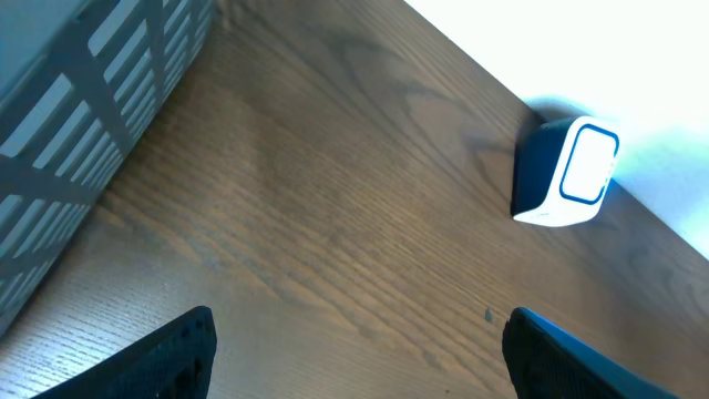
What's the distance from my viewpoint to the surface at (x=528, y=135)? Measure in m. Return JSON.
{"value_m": 0.476}
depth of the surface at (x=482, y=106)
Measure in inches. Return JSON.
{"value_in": 17.6}
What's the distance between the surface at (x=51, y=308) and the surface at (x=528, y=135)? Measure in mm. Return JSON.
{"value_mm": 526}
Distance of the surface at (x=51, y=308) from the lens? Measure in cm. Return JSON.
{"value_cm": 25.8}
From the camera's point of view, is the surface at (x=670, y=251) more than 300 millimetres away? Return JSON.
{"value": true}
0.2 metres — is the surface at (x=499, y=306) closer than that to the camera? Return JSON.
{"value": false}
